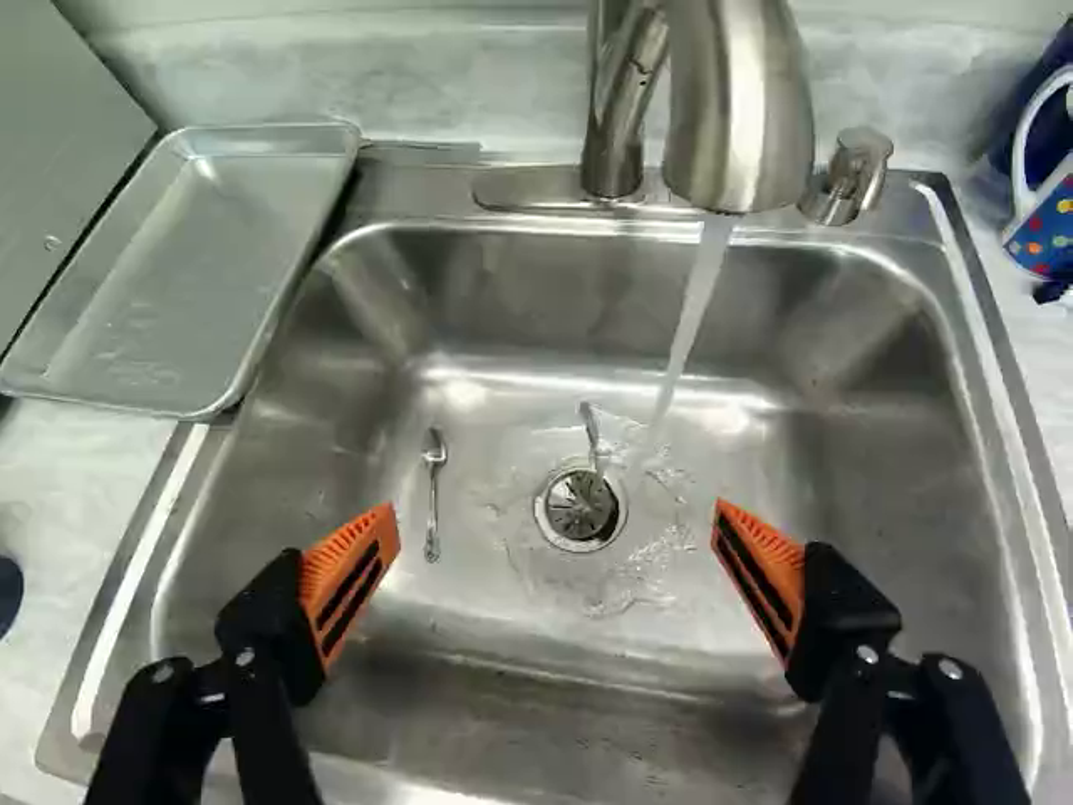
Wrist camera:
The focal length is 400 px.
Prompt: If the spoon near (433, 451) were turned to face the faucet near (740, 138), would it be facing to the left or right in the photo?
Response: right

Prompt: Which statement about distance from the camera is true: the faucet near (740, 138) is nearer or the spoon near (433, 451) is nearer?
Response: the faucet is nearer

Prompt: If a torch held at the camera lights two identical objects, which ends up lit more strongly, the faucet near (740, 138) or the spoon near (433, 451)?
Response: the faucet

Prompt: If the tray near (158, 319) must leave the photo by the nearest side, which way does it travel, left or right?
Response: left

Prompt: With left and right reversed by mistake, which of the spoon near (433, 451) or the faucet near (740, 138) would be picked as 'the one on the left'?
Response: the faucet

